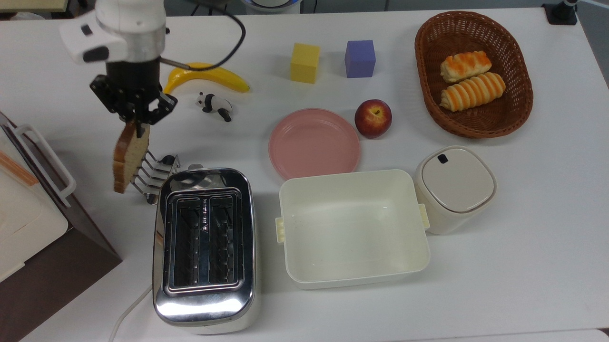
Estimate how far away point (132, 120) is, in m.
0.715
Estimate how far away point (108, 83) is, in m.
0.644
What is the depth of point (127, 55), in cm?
55.9
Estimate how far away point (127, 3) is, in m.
0.508
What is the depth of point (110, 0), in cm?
50.6
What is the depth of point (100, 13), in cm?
52.8
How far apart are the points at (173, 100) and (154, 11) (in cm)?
16.3
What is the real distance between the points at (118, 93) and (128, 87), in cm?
4.7
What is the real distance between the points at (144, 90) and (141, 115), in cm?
5.5
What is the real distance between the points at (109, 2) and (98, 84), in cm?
17.9
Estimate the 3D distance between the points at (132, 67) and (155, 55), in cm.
3.5
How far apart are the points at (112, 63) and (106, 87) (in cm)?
8.9
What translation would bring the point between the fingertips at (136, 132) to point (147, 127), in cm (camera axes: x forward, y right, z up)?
-1.1, 2.3, 0.8
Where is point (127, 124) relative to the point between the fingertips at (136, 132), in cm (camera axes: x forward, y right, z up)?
-2.6, -0.4, 1.0
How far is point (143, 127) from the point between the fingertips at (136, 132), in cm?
2.9
